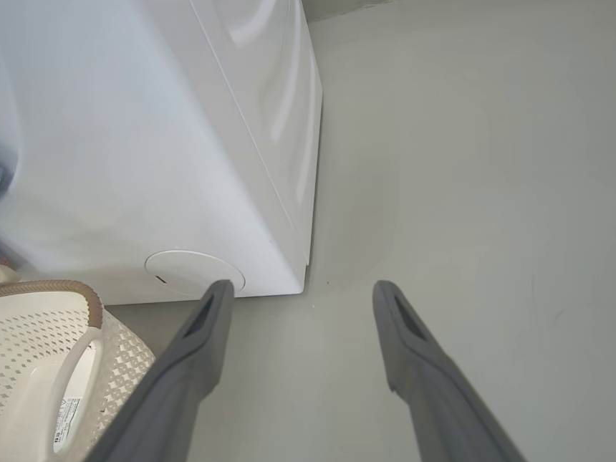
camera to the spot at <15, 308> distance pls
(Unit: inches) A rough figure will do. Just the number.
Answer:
15
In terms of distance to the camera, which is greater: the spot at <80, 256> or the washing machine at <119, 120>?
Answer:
spot at <80, 256>
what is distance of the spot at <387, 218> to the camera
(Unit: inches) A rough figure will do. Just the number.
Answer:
18
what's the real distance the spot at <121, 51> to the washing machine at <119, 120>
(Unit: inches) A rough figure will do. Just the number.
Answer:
2
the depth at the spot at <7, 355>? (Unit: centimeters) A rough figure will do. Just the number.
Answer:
43
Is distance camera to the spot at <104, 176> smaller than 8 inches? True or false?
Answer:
False
